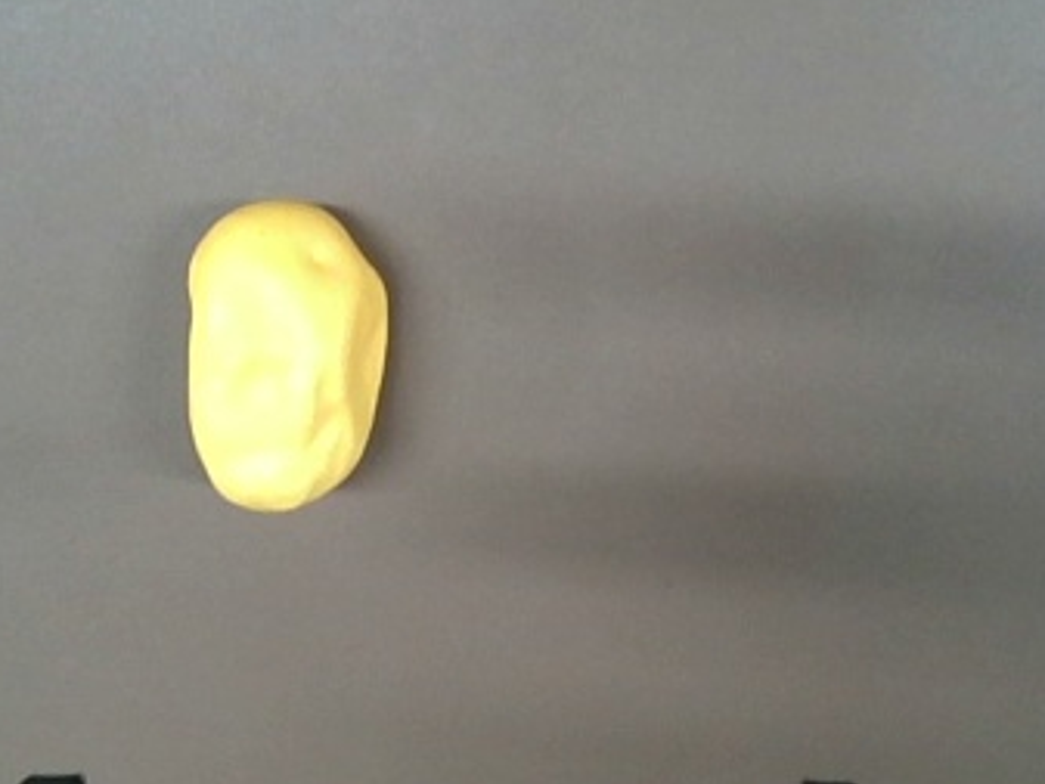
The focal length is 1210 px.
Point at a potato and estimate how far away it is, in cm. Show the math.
Pixel: (283, 361)
Opposite edges: (288, 199), (288, 509)
Span in pixels = 509 − 199 = 310 px
Actual span ≈ 9.0 cm
Depth = focal length × actual span / span in pixels = 1210 × 9.0 / 310 = 35.1 cm
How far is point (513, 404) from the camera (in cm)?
39.2
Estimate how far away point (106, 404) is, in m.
0.396
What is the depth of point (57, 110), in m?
0.374
